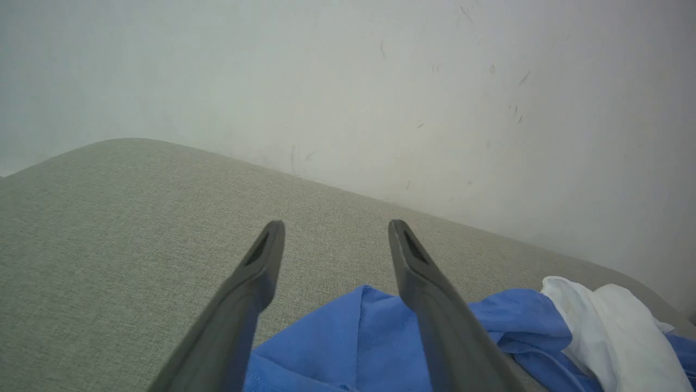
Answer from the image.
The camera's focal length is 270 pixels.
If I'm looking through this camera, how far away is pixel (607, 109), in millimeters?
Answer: Depth: 492 millimeters.
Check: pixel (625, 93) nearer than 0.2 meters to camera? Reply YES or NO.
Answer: NO
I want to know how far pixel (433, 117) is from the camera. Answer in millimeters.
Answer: Its depth is about 524 millimeters.
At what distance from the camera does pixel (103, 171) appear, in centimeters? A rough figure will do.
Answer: I'd estimate 33 centimeters.
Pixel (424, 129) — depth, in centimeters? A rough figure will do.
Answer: 54 centimeters or so.
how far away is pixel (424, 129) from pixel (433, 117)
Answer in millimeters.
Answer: Around 28 millimeters, point to point.
